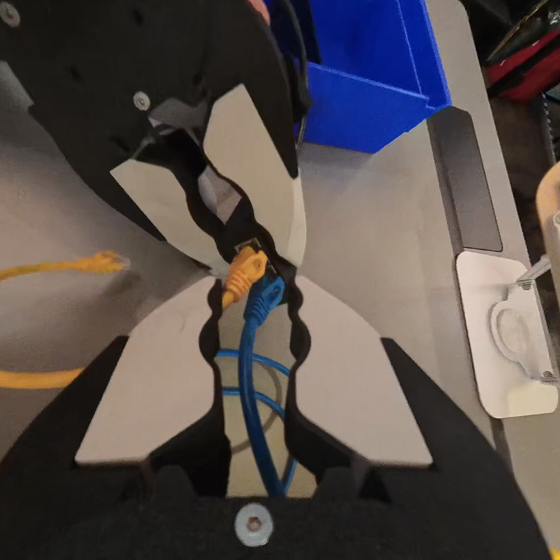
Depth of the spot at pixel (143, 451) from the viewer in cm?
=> 6cm
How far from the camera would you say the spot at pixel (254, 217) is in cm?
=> 15cm
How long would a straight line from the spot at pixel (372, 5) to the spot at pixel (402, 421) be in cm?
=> 55cm
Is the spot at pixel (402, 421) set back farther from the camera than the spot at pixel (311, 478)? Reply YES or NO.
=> NO
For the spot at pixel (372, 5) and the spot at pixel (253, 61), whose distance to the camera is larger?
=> the spot at pixel (372, 5)
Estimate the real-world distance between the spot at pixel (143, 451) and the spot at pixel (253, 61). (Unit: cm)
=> 12cm
